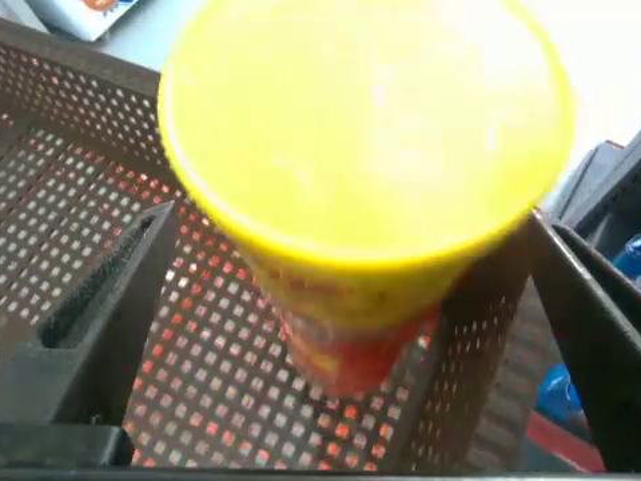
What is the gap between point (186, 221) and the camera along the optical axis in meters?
0.314

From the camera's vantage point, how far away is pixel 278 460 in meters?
0.248

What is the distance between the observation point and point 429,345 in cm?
27.1

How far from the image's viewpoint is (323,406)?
25.9 centimetres

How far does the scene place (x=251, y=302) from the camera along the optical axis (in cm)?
28.8

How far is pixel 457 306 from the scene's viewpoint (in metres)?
0.257

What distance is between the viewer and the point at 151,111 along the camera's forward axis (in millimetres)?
287

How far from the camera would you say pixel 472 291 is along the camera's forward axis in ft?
0.783
